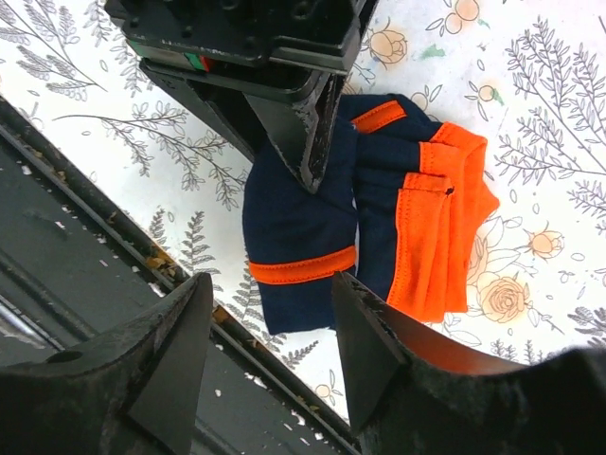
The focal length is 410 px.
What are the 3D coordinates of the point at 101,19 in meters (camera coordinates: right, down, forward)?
(-0.096, -0.099, 0.188)

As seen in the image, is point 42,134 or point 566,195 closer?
point 42,134

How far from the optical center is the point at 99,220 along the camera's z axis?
0.203 metres

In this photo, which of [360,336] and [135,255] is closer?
[360,336]

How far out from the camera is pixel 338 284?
0.460 feet

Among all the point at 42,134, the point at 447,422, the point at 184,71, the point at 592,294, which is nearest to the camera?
the point at 447,422

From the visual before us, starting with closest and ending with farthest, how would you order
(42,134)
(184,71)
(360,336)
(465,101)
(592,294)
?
(360,336), (184,71), (42,134), (465,101), (592,294)

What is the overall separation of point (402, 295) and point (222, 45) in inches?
5.82

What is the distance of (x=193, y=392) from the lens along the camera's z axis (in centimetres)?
11.3

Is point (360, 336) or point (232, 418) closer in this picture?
point (360, 336)

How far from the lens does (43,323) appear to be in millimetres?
205

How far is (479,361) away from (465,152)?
151 mm

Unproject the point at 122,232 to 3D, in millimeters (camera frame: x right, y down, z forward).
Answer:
(-94, 3, 206)

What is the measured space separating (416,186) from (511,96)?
0.262 feet

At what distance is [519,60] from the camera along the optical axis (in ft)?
0.722

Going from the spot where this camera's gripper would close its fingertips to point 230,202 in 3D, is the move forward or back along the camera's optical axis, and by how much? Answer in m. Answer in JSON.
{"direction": "forward", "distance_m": 0.062}

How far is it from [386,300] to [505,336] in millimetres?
89

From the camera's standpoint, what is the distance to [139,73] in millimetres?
194

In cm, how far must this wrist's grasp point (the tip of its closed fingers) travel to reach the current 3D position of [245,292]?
7.4

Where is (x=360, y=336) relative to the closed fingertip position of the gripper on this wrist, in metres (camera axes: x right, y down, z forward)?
(0.026, 0.007, -0.045)

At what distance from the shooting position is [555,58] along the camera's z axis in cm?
22.3

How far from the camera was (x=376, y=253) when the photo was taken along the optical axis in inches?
7.97

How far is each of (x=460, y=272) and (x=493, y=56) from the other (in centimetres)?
11.3

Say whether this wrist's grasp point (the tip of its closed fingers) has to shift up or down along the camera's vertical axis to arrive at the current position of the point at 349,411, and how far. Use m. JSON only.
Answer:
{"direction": "down", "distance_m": 0.034}

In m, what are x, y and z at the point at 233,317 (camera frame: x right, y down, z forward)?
(-0.038, 0.049, 0.220)

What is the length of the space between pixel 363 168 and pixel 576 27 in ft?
0.448

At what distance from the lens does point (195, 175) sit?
20.6cm
